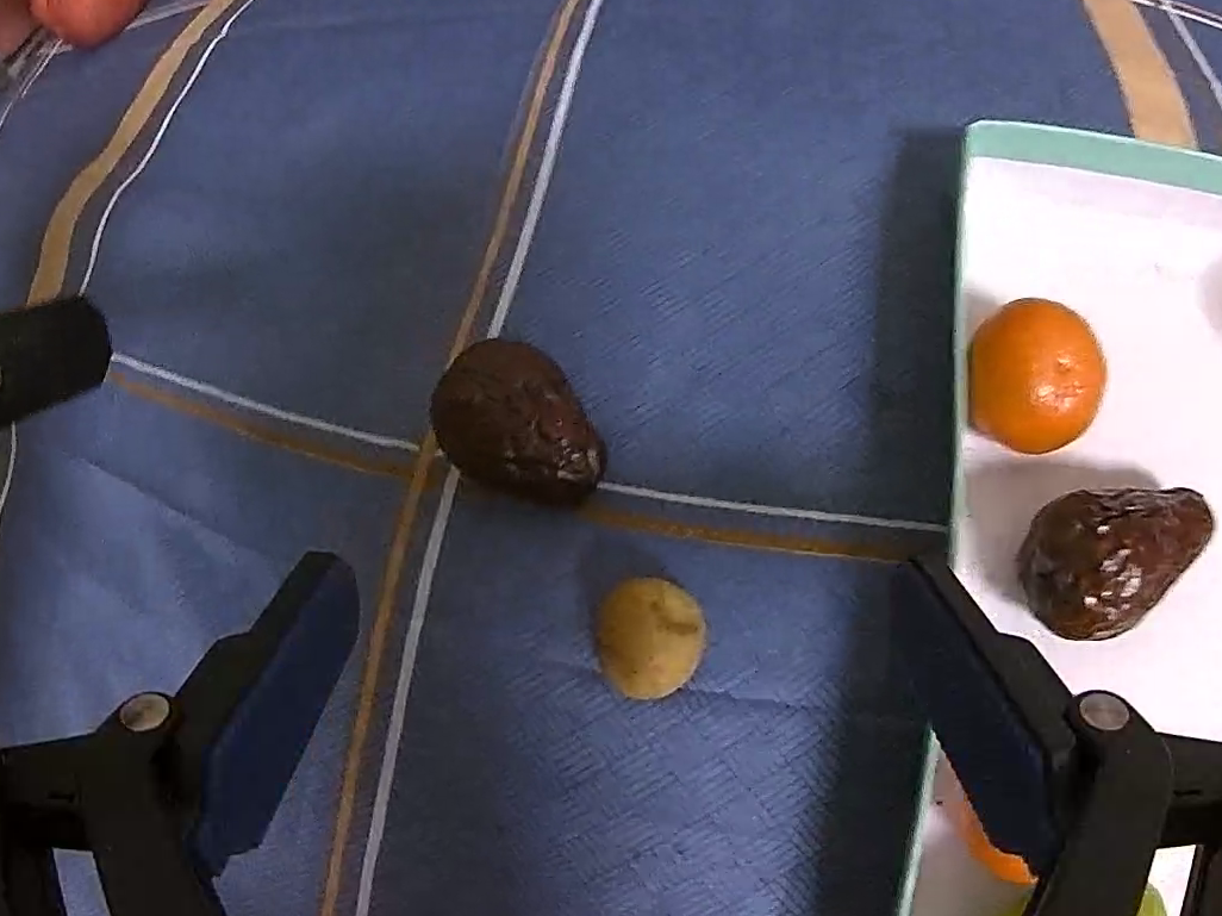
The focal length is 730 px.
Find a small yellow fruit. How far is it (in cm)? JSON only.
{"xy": [647, 635], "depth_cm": 14.4}
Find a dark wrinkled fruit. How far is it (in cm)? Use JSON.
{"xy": [517, 422], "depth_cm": 16.4}
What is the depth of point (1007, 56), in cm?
21.0
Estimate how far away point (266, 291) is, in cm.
22.5
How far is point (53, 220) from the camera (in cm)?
27.4
